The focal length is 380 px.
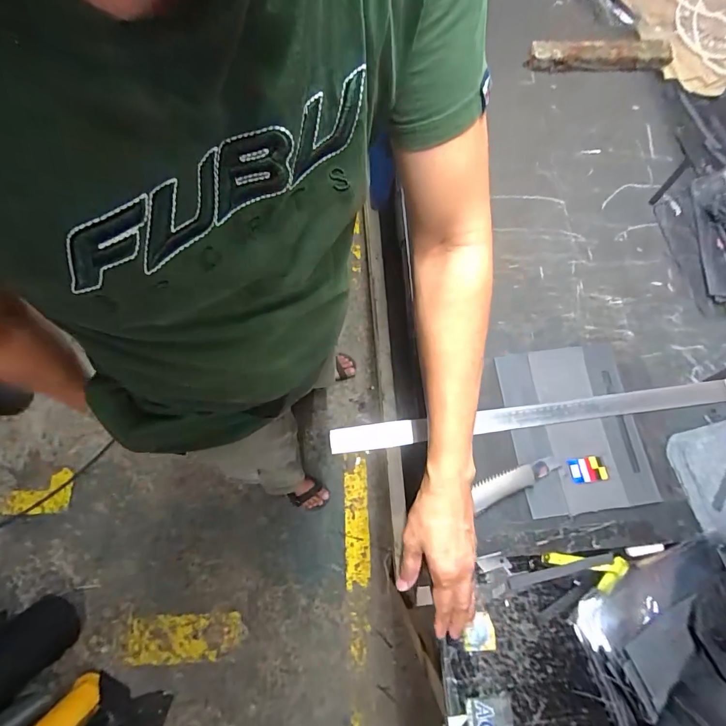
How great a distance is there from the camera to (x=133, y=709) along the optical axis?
1.175m

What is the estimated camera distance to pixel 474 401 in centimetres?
39.9

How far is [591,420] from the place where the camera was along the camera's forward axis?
537 millimetres

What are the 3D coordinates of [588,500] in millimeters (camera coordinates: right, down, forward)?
(293, 179, 499)

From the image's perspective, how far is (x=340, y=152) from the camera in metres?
0.255

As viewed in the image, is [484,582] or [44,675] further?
[44,675]

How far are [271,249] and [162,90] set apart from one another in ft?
0.386

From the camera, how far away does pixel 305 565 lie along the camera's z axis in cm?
125.5

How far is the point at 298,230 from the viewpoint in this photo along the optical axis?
281mm

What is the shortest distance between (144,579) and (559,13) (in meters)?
1.929

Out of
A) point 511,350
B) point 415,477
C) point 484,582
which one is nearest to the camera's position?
point 484,582

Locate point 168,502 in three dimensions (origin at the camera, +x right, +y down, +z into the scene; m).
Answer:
(-0.675, 0.485, 1.331)

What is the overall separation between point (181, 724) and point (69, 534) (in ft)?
2.250

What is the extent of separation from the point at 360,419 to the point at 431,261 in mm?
1074

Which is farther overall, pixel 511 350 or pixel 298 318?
pixel 511 350

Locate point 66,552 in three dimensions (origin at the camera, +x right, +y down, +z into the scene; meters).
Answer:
(-0.978, 0.624, 1.263)

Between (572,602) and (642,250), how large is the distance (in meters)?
0.553

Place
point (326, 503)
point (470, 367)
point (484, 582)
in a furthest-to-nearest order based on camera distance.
point (326, 503) > point (484, 582) > point (470, 367)

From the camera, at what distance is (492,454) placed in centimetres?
51.3

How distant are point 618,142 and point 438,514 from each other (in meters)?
0.764

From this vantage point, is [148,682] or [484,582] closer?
[484,582]

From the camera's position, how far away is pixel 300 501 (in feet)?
4.145

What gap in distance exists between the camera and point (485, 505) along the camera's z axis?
0.500m
